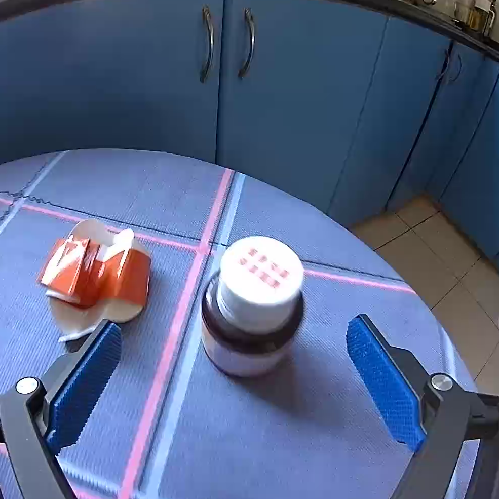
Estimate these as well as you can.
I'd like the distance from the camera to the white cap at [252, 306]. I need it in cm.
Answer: 10.4 centimetres.
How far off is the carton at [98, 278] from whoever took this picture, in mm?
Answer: 151 millimetres.
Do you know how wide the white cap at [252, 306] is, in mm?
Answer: 28 millimetres.
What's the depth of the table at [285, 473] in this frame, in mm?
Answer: 113 millimetres.
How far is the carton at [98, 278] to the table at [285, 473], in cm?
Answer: 13.6 centimetres.
